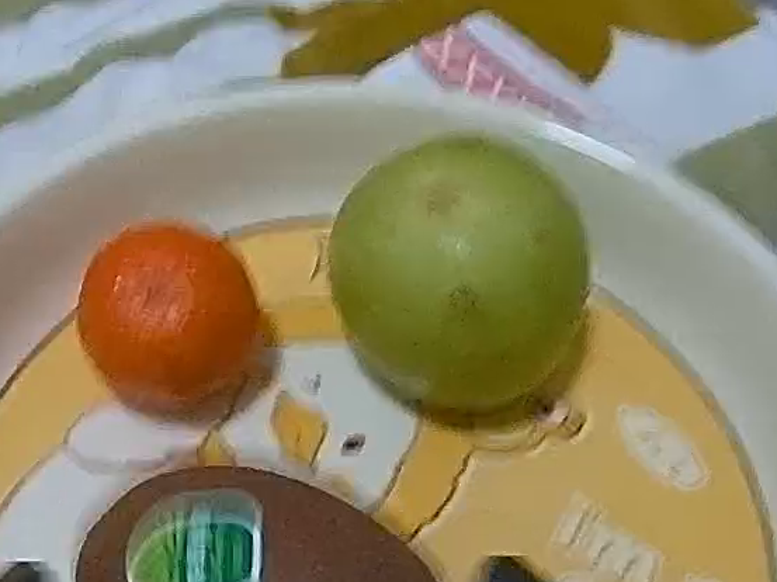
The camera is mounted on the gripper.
Given the small green fruit at [455, 249] and the small orange fruit at [166, 300], the object that is smaller in reality is the small orange fruit.
Horizontal move in the image needed to bring the small orange fruit at [166, 300] to the small green fruit at [455, 249]: right.
